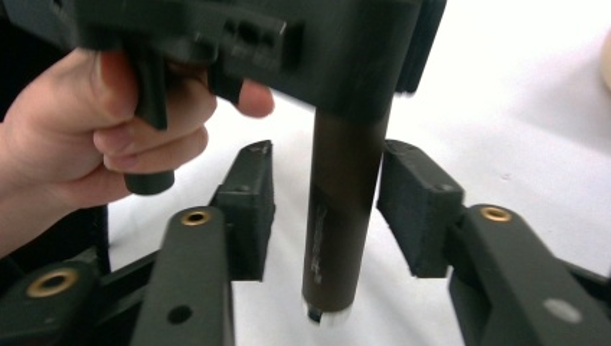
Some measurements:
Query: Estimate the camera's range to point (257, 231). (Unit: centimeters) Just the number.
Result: 7.6
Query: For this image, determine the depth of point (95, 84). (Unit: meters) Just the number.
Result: 0.093
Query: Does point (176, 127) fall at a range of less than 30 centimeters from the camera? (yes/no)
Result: Yes.
